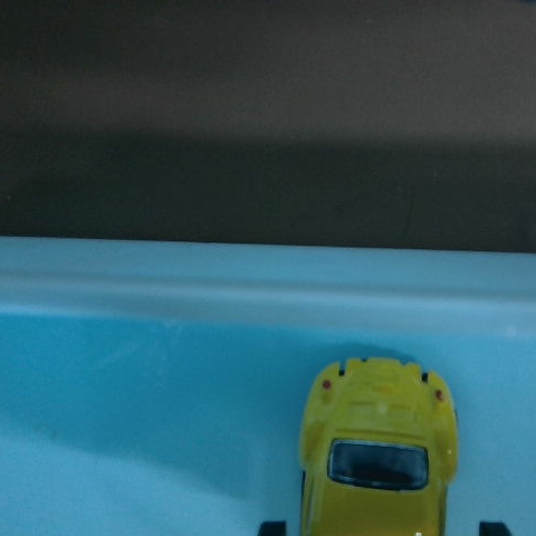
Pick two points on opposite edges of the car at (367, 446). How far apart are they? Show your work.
Physical size ≈ 4.5 cm
Endpoints: (299, 446), (457, 446)
Apparent size = 457 − 299 = 158 px
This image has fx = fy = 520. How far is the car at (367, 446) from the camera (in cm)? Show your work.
Depth = focal length × physical size / apparent size = 520 × 4.5 / 158 = 14.8 cm
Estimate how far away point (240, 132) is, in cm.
16.3
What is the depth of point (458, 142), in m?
0.158
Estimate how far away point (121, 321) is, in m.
0.174
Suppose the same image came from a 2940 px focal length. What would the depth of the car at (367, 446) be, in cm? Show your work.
Depth = focal length × physical size / apparent size = 2940 × 4.5 / 158 = 83.7 cm
